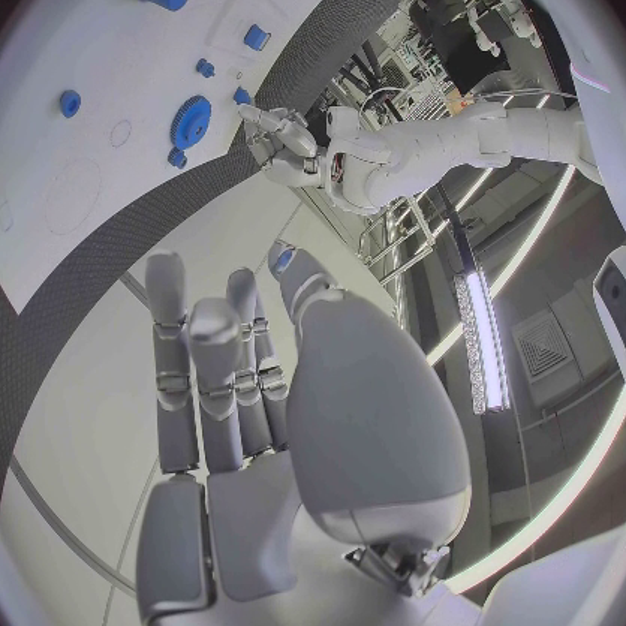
For the point at [261, 192] versus the point at [490, 322], the deeper object is the point at [261, 192].
The photo places the point at [225, 138] at a depth of 32.0 cm.
The point at [143, 180] appears at a camera distance of 19.6 cm.
When the point at [146, 396] and the point at [184, 213] are compared by camera distance, the farther is the point at [146, 396].
